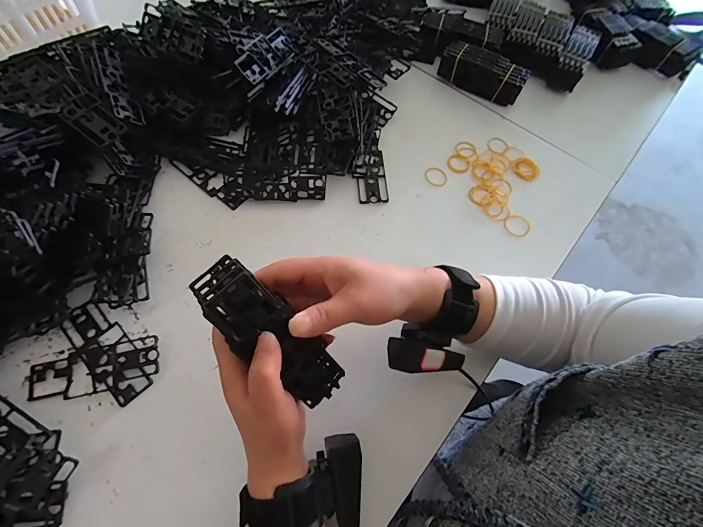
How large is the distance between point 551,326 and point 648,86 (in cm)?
57.4

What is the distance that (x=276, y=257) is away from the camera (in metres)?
0.412

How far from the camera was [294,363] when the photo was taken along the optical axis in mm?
247

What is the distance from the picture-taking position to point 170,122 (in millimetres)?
457

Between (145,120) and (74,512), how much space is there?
42.0 centimetres

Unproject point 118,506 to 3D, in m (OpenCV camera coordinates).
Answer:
(-0.201, 0.210, 0.301)

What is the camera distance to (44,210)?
0.316 meters

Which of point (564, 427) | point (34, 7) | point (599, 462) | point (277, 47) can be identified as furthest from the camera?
point (34, 7)

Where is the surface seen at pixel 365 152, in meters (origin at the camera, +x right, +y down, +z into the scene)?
(0.019, -0.152, 0.477)

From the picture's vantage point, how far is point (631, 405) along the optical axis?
0.704 feet

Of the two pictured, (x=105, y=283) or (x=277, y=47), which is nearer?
(x=105, y=283)

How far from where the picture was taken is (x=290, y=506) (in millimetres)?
242

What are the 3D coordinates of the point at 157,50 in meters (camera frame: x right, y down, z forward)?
(-0.258, -0.284, 0.464)

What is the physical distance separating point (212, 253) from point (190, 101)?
209mm

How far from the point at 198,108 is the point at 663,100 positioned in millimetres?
751

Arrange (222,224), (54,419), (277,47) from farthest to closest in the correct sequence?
(277,47) → (222,224) → (54,419)

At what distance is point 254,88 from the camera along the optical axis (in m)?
0.462

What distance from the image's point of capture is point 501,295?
30.5 cm

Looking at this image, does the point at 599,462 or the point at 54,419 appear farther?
the point at 54,419

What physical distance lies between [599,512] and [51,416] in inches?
17.17

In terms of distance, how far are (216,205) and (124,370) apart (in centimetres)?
21.0

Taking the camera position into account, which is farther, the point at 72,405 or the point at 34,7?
the point at 34,7

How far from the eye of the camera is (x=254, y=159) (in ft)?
1.491
